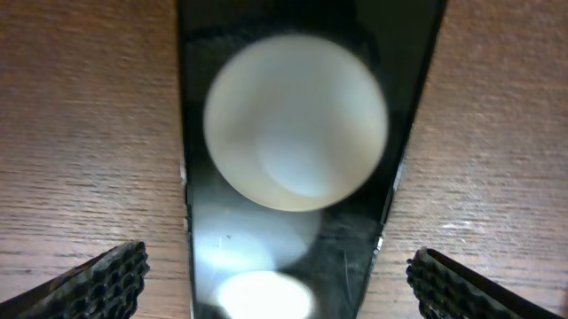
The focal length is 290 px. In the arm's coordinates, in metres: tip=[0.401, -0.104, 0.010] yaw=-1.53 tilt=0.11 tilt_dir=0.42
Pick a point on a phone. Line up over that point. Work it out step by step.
Phone: at (282, 262)
Going straight down, the gripper lands at: (284, 231)
Error right in the image ≈ -0.001 m
Error up in the image ≈ -0.016 m
Image right, in the arm's axes = (cos(yaw), sin(yaw)) = (cos(-1.53), sin(-1.53)) = (0.041, -0.999)
Image up, in the arm's axes = (-sin(yaw), cos(yaw)) = (0.999, 0.041)
Move = error right × image right + error up × image up = -0.001 × (0.041, -0.999) + (-0.016) × (0.999, 0.041) = (-0.016, 0.000) m
Target = tip + move = (0.401, -0.104) + (-0.016, 0.000) = (0.385, -0.104) m
Distance to move = √((-0.016)² + 0.000²) = 0.016 m
Lined up to begin with (within 0.02 m)? 0.016 < 0.02, so yes
